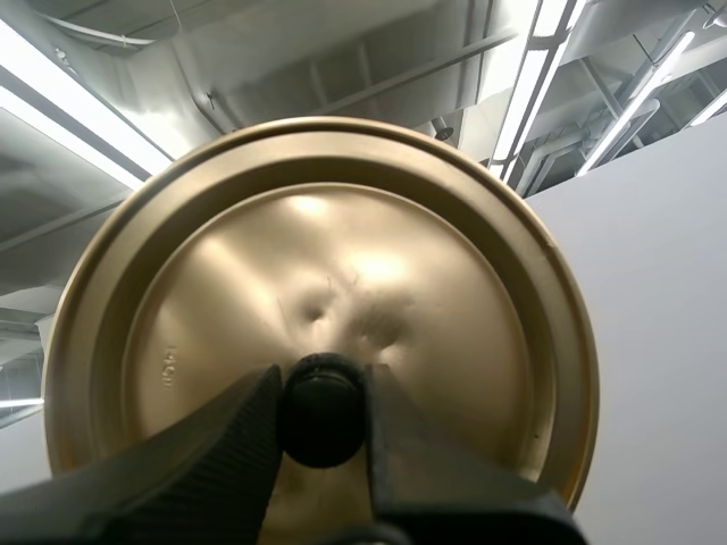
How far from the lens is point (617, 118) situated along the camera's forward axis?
147.91 inches

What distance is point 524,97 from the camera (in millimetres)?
2470

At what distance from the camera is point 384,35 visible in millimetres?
1977

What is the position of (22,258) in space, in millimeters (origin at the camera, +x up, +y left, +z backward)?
(73, 1921, -2403)

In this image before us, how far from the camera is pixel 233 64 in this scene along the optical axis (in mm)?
1941

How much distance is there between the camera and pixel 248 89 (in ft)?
6.76

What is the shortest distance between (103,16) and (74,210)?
934 mm

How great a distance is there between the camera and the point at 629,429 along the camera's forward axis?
0.43m

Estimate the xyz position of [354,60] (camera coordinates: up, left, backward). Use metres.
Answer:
(0.989, 0.078, -2.061)

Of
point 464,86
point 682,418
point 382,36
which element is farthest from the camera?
point 464,86

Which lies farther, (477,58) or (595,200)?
(477,58)

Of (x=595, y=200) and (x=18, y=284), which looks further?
(x=18, y=284)

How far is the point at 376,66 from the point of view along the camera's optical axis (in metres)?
2.12

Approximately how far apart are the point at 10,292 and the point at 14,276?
0.19m

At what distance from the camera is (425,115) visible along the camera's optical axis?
253.6cm

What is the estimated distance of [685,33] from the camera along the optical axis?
2.94 m

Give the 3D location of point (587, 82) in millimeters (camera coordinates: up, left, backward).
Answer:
(1548, -1765, -3576)

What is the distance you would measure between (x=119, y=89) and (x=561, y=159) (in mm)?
4100

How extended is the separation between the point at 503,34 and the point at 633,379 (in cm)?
214.7

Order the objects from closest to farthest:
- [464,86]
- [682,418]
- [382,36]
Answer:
[682,418]
[382,36]
[464,86]

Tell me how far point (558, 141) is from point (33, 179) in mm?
4160

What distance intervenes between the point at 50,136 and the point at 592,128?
430.7cm
